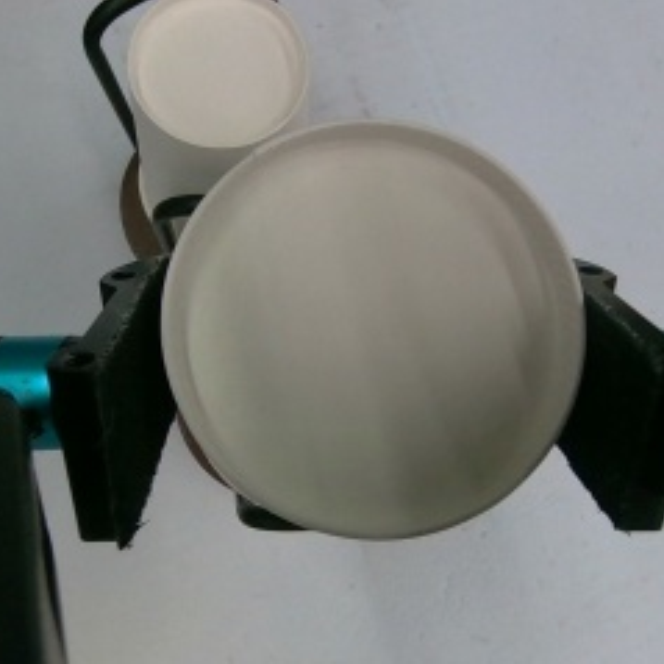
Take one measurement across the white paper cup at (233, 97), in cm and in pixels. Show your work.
Real size ≈ 5.1 cm
Opposite edges: (134, 107), (305, 90)
Size in pixels = √((305 − 134)² + (107 − 90)²) = 172 px
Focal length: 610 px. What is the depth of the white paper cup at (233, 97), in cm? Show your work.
Distance = focal length × real size / size in pixels = 610 × 5.1 / 172 = 18.1 cm
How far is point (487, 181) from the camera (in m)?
0.092
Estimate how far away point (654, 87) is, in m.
0.359
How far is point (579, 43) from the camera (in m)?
0.358
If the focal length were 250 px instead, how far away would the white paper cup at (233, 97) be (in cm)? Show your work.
Distance = focal length × real size / size in pixels = 250 × 5.1 / 172 = 7.4 cm
